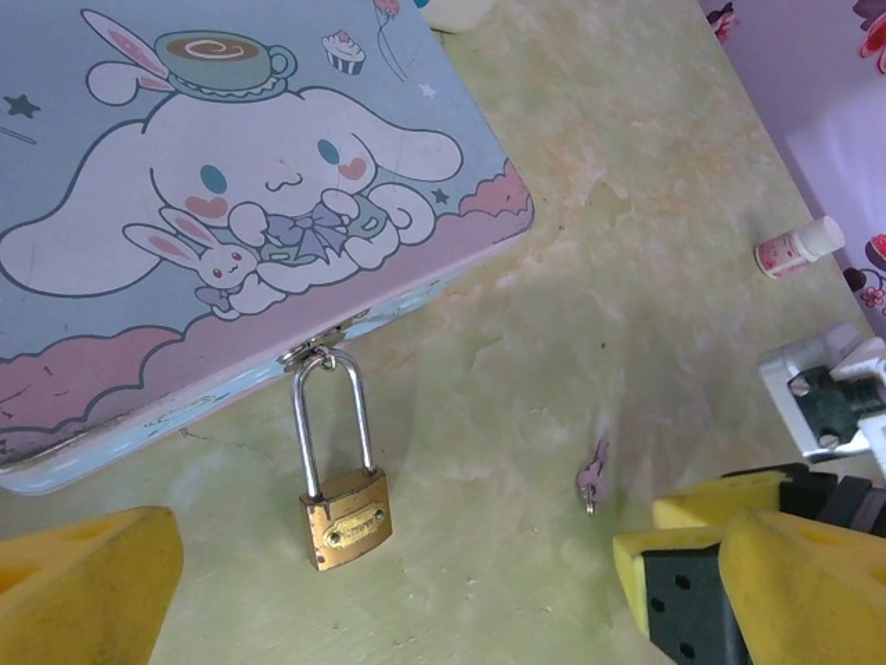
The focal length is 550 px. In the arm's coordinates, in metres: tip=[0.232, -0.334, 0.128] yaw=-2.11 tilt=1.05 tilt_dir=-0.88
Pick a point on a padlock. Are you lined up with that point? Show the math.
Padlock: at (345, 517)
Where the gripper would land, going straight down: (278, 541)
Offset right in the image ≈ 0.016 m
Offset up in the image ≈ 0.008 m
Image right, in the arm's axes = (cos(yaw), sin(yaw)) = (cos(-2.11), sin(-2.11)) = (-0.513, -0.858)
Image up, in the arm's axes = (-sin(yaw), cos(yaw)) = (0.858, -0.513)
Move = offset right × image right + offset up × image up = 0.016 × (-0.513, -0.858) + 0.008 × (0.858, -0.513) = (-0.001, -0.018) m
Goal = tip + move = (0.232, -0.334) + (-0.001, -0.018) = (0.231, -0.352) m
Length of the move = √((-0.001)² + (-0.018)²) = 0.018 m
Lined up (within 0.02 m)? 0.018 < 0.02, so yes
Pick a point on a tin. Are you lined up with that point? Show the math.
Tin: at (249, 209)
Where the gripper would land, going straight down: (278, 541)
Offset right in the image ≈ -0.039 m
Offset up in the image ≈ 0.072 m
Image right, in the arm's axes = (cos(yaw), sin(yaw)) = (cos(-2.11), sin(-2.11)) = (-0.513, -0.858)
Image up, in the arm's axes = (-sin(yaw), cos(yaw)) = (0.858, -0.513)
Move = offset right × image right + offset up × image up = -0.039 × (-0.513, -0.858) + 0.072 × (0.858, -0.513) = (0.082, -0.003) m
Goal = tip + move = (0.232, -0.334) + (0.082, -0.003) = (0.314, -0.337) m
Length of the move = √(0.082² + (-0.003)²) = 0.082 m
Lined up (within 0.02 m)? 0.082 ≥ 0.02, so no
